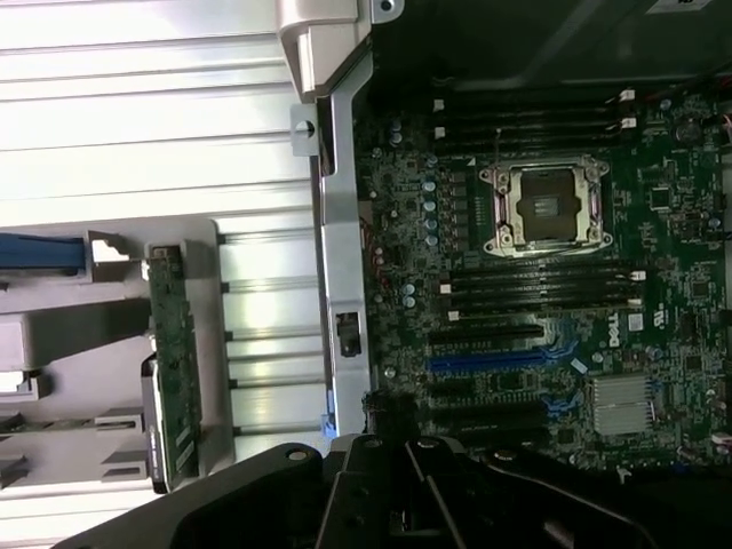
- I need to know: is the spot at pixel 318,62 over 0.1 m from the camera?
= yes
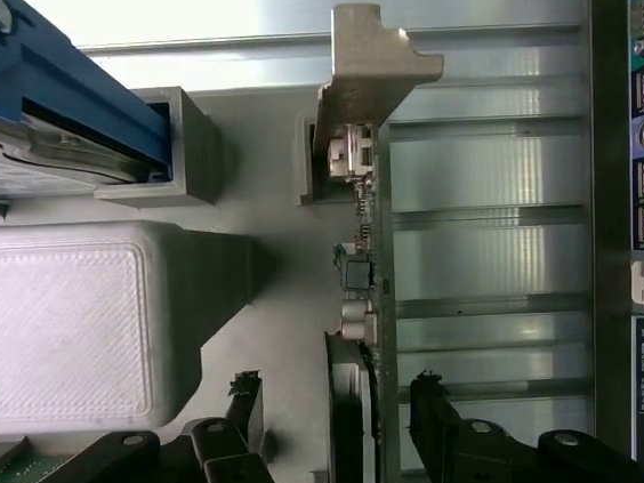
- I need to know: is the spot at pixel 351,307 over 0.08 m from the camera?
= yes
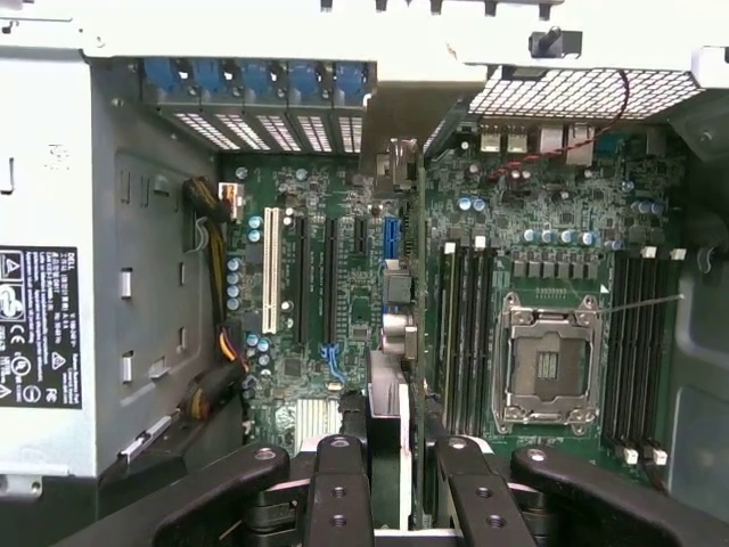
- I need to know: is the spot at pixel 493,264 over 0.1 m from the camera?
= yes
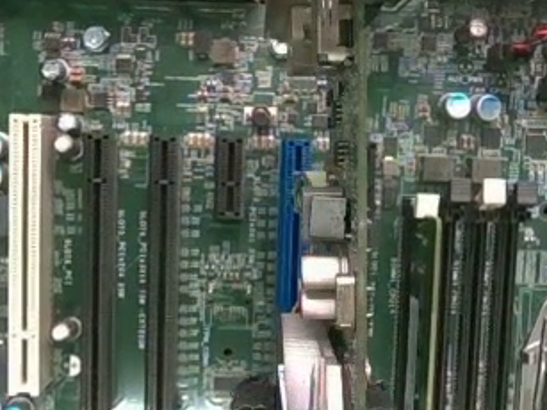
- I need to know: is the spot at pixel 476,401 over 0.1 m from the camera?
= yes
